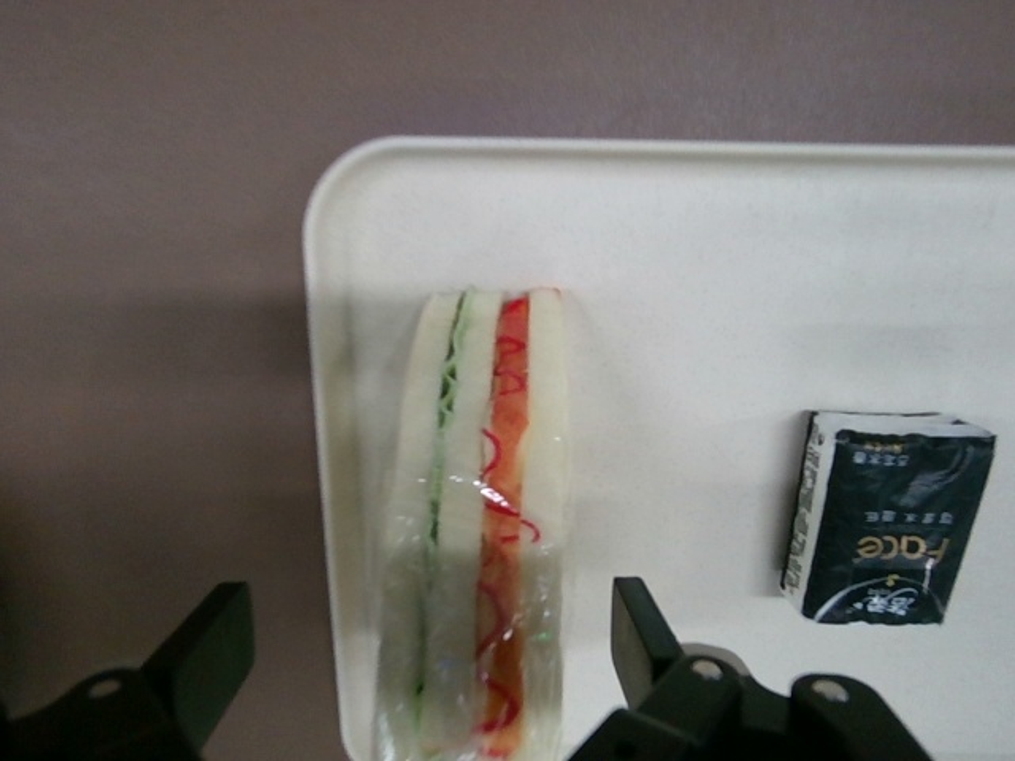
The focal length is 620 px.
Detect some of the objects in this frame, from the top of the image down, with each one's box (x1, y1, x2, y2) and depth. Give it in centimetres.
1. white tray: [304, 138, 1015, 761]; 21.8 cm
2. wrapped sandwich: [374, 289, 568, 761]; 14.6 cm
3. black tissue packet: [782, 412, 996, 625]; 21.5 cm

